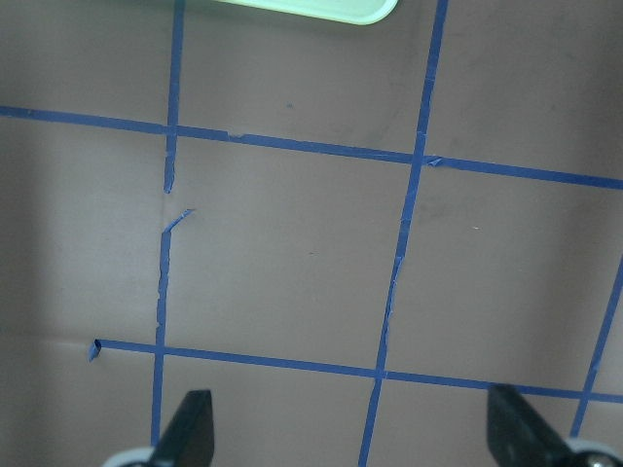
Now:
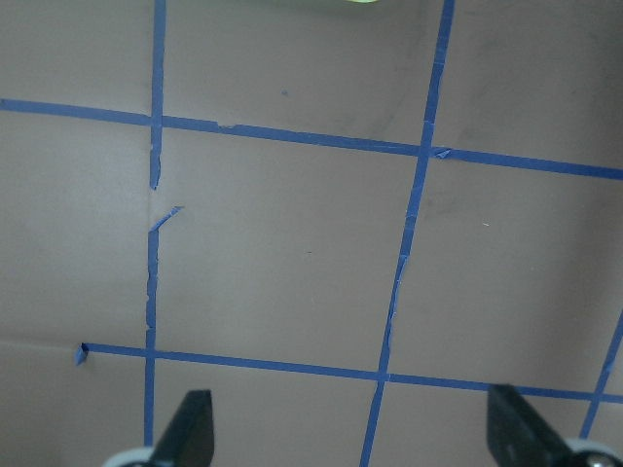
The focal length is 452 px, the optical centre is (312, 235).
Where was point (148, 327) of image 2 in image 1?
[158, 324]
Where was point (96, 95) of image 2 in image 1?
[118, 107]
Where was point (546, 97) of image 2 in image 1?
[528, 111]
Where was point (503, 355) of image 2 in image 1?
[495, 354]
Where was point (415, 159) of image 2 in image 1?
[408, 166]
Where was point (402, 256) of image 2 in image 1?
[398, 257]
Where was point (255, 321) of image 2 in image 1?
[259, 319]
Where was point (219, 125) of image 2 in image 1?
[229, 134]
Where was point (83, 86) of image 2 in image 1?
[106, 98]
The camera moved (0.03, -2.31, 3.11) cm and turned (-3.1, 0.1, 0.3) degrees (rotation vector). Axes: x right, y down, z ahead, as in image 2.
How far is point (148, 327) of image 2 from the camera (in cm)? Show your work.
Same point in image 1: (158, 324)
Lens distortion: small
Corrected for the turn = (158, 324) rotated by (3.1, -0.1, -0.3) degrees = (159, 300)
Disparity in y = 300 − 327 = -27 px
Pixels from centre = 300 − 235 = 65 px
Depth = (focal length × move down − pixels from centre × move ahead) ÷ disparity = (452 × (-2.31) − 65 × 3.11) ÷ (-27) = (-1044.12 − 202.15) ÷ (-27) = -1246.27 ÷ (-27) = 46.2 cm
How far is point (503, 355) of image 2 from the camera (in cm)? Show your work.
Same point in image 1: (495, 354)
Lens distortion: small
Corrected for the turn = (495, 354) rotated by (3.1, -0.1, -0.3) degrees = (492, 327)
Disparity in y = 327 − 355 = -28 px
Pixels from centre = 327 − 235 = 92 px
Depth = (focal length × move down − pixels from centre × move ahead) ÷ disparity = (452 × (-2.31) − 92 × 3.11) ÷ (-28) = (-1044.12 − 286.12) ÷ (-28) = -1330.24 ÷ (-28) = 47.5 cm
